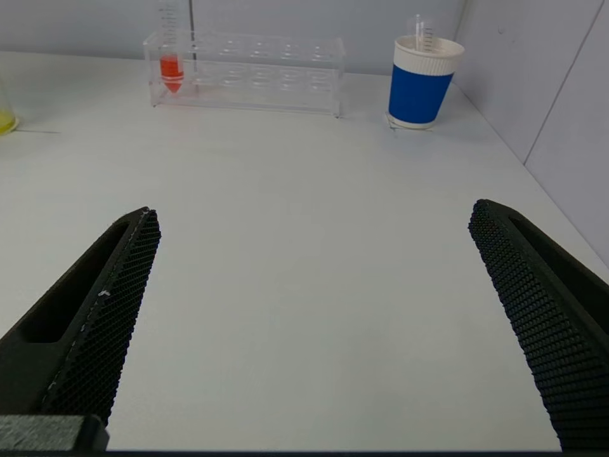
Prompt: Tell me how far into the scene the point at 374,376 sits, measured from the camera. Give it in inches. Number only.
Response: 9.5

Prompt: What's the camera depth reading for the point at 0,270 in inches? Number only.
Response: 10.9

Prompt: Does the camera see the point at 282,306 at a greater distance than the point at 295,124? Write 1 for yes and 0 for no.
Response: 0

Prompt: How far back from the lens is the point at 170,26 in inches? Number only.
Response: 24.5

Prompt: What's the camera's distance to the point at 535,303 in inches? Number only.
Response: 3.7

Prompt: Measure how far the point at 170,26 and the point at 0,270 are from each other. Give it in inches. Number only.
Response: 19.1

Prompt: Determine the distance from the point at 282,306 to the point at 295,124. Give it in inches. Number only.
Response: 11.1

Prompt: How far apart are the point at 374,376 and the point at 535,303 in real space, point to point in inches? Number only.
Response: 6.4

